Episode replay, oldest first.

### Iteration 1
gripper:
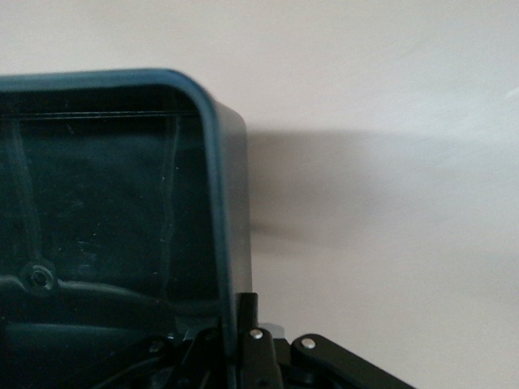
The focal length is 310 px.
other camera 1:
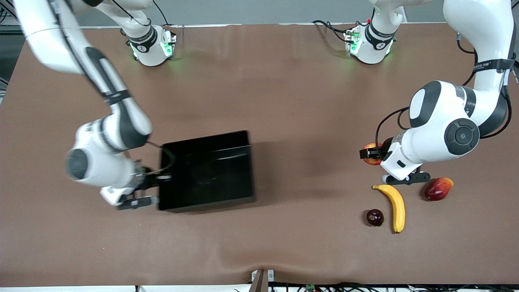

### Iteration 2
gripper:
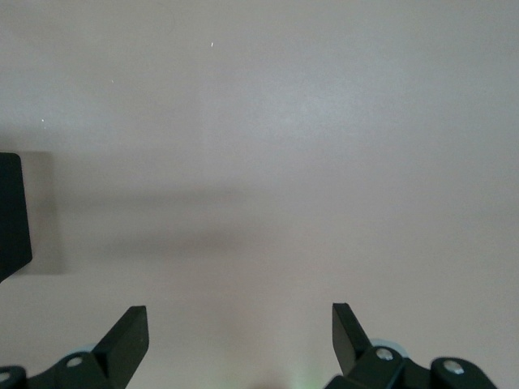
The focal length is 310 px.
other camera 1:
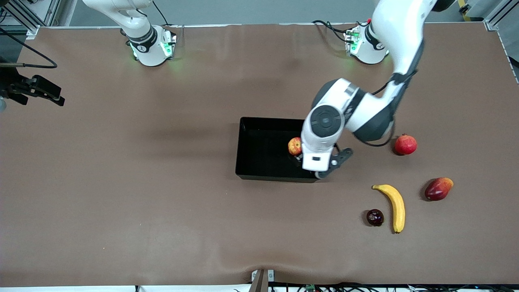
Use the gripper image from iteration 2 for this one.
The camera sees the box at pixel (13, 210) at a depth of 567mm.
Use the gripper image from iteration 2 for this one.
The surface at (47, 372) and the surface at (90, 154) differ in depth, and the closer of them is the surface at (47, 372).
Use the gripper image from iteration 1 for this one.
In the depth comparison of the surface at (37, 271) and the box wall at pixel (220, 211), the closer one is the box wall at pixel (220, 211).
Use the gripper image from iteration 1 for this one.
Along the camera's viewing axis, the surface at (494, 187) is 235mm out.
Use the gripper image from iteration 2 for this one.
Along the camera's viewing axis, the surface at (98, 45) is 568mm out.
